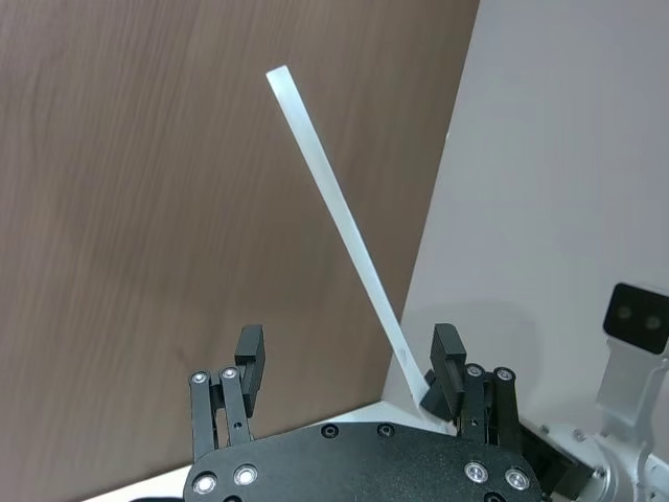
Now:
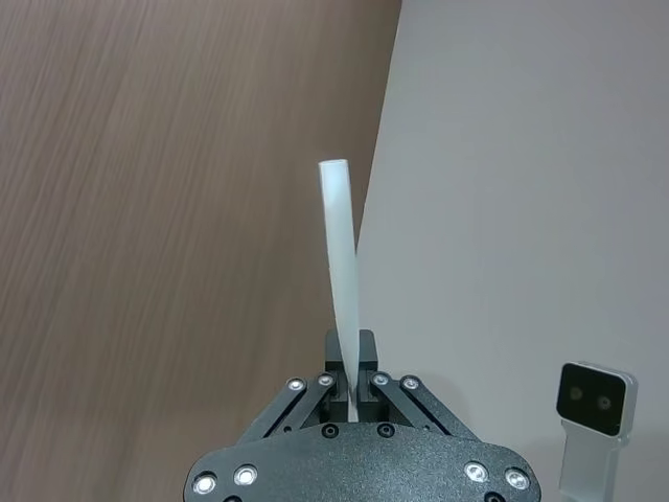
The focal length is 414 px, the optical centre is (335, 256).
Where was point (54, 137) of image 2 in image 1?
[146, 60]
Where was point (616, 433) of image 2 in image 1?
[660, 352]
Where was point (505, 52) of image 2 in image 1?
out of view
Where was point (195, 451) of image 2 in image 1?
[272, 344]
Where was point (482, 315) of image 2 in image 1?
[563, 246]
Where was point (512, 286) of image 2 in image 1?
[601, 216]
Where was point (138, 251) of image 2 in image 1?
[219, 165]
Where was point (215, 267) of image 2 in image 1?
[289, 183]
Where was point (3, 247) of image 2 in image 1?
[113, 156]
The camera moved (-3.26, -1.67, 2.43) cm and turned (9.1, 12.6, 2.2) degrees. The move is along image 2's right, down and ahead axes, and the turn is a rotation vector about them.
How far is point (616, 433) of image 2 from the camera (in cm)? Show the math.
Match in image 1: (660, 352)
Lens distortion: small
With the camera's turn undone = (660, 352) rotated by (-9.1, -12.6, -2.2) degrees = (547, 397)
Parallax in x = 547 - 616 = -69 px
Pixels from centre = 547 - 335 = 212 px
Depth = (focal length × move right - pixels from centre × move ahead) / parallax = (414 × (-3.26) - 212 × 2.43) / (-69) = (-1349.64 - 515.16) / (-69) = -1864.8 / (-69) = 27.0 cm
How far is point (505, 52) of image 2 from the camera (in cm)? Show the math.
Match in image 1: out of view, so can't triangulate
Depth ≈ 78.0 cm
